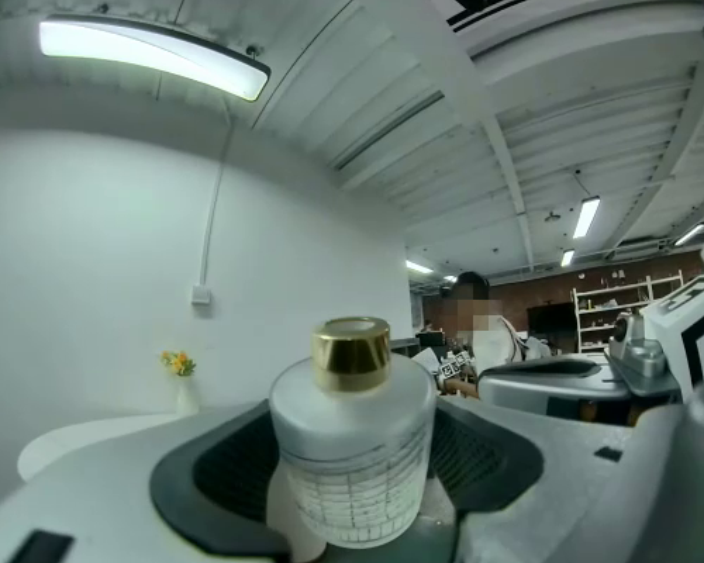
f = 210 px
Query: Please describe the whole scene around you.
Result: I am in a large indoor space with white walls, a ribbed white ceiling and long lights. Close to me is a frosted container with a shiny gold top, and to the left a vase of yellow and orange flowers stands on a white surface. Further back on the right are a person with dark hair, some equipment, a dark screen and white shelves.
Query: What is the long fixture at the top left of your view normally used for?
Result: It is normally used to light the room.
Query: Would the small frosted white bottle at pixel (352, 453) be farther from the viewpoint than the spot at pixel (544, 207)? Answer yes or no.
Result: no
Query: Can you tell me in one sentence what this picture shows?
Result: A frosted bottle with a gold-coloured collar is right in front of my gripper, in a white-walled room with a person and equipment in the background.
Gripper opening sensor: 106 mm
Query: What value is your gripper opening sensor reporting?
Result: My gripper opening sensor reads 106 mm.
